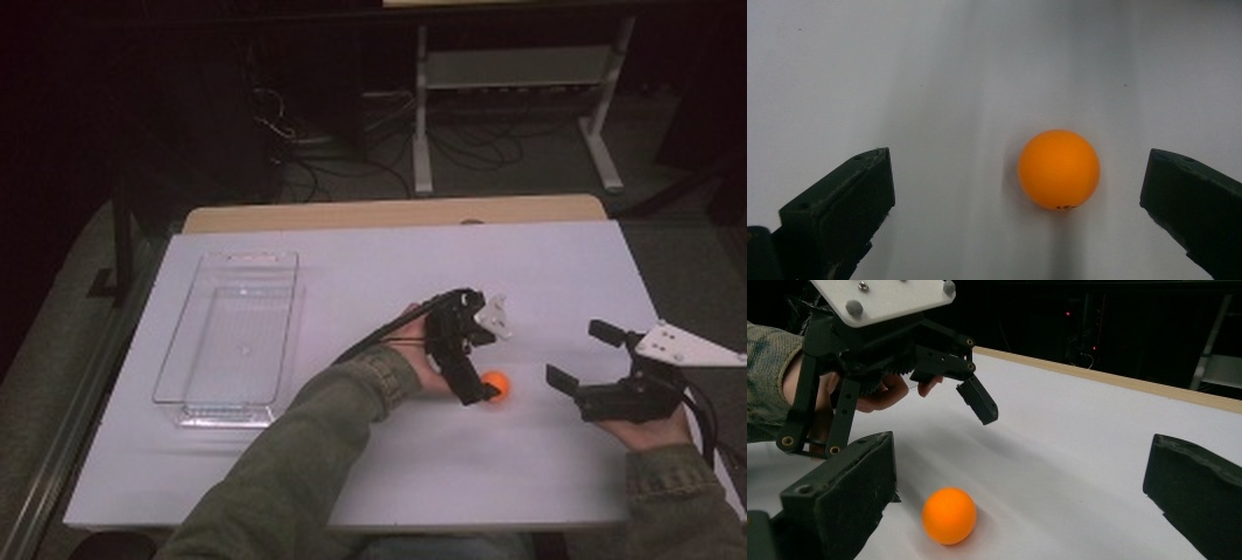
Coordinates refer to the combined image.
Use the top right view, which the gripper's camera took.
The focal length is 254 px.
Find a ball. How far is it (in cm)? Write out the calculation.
Position in the image: (1059, 169)
Endpoints: (1018, 169), (1100, 169)
Size in pixels = 1100 - 1018 = 82 px
Real size ≈ 3.9 cm
Depth = focal length × real size / size in pixels = 254 × 3.9 / 82 = 12.1 cm
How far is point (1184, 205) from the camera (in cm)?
7.2
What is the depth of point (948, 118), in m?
0.172
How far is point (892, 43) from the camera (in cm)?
19.7
